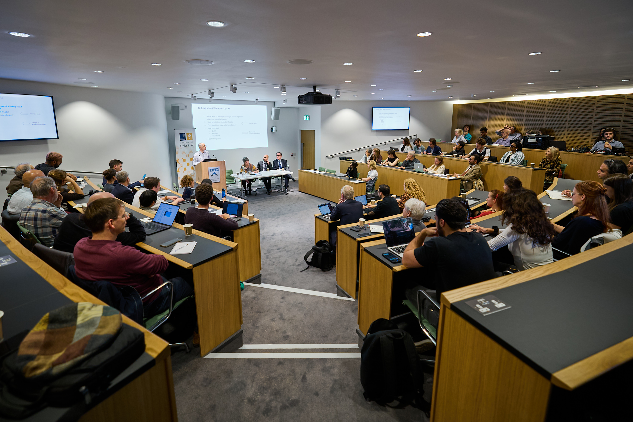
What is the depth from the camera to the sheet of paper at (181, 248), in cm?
293.6
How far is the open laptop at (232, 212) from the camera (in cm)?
439.1
